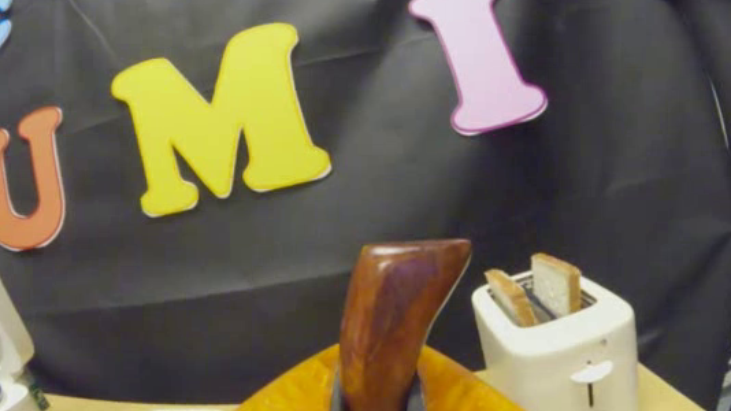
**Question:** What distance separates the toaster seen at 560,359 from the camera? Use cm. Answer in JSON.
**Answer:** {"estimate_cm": 31.5}

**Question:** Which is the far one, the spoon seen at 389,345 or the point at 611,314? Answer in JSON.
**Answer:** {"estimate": "point at 611,314"}

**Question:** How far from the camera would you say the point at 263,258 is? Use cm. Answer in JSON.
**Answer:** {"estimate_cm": 72.5}

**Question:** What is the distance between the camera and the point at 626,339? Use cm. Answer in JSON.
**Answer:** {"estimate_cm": 31.4}

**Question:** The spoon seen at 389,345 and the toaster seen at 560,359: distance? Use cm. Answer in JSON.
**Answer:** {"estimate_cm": 28.1}

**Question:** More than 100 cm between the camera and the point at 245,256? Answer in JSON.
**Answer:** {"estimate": false}

